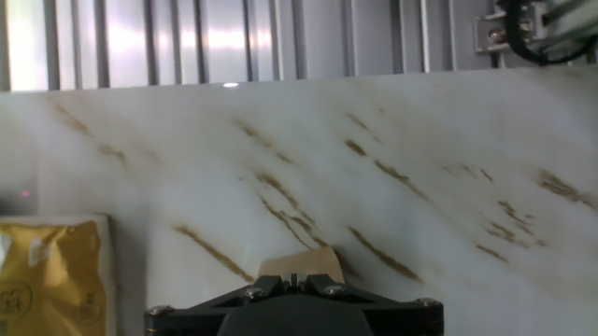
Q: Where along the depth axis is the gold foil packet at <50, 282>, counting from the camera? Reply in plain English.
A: The depth at the gold foil packet at <50, 282> is 28.9 centimetres.
